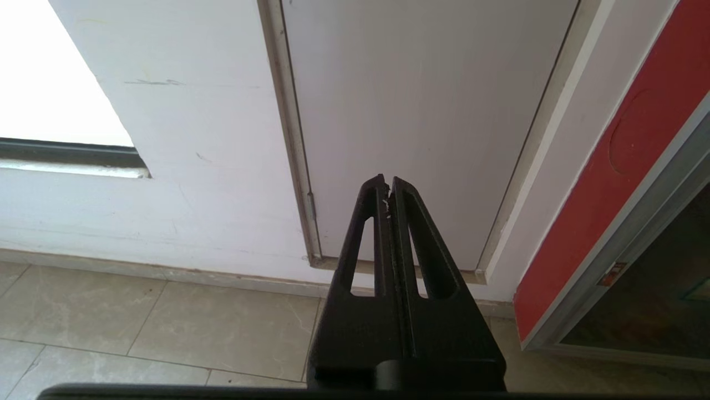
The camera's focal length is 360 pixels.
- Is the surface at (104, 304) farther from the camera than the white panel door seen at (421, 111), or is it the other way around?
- The surface at (104, 304)
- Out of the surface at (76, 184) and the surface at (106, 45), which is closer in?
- The surface at (106, 45)
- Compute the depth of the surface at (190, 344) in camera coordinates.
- 44.7 inches
